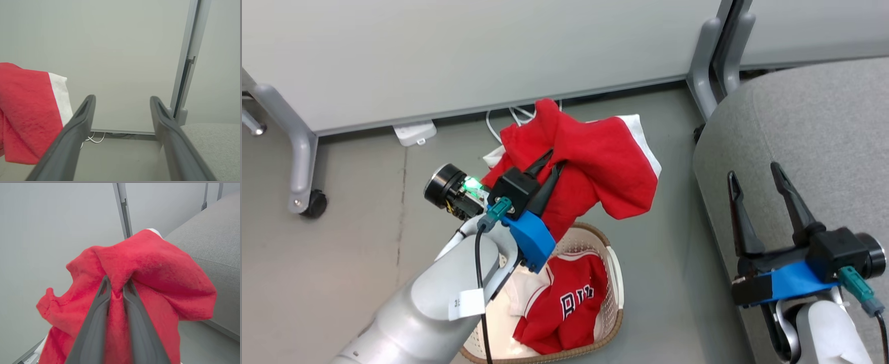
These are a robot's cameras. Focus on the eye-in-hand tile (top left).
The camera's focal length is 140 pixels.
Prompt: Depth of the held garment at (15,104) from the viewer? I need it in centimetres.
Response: The held garment at (15,104) sits about 14.9 cm away.

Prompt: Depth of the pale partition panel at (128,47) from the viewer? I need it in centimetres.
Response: The pale partition panel at (128,47) sits about 59.5 cm away.

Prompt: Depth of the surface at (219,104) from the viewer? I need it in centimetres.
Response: The surface at (219,104) sits about 67.2 cm away.

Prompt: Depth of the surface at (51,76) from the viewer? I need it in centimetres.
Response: The surface at (51,76) sits about 18.6 cm away.

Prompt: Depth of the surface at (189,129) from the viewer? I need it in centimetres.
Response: The surface at (189,129) sits about 39.3 cm away.

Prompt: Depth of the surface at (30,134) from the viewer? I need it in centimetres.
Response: The surface at (30,134) sits about 14.6 cm away.

